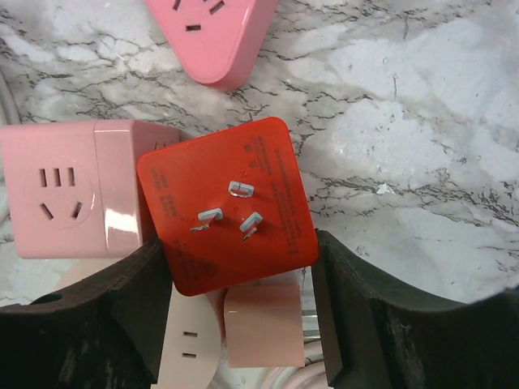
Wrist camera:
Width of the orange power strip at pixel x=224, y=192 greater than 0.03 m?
yes
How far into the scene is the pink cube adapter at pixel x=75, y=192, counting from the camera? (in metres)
0.132
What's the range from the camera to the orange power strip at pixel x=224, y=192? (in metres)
0.120
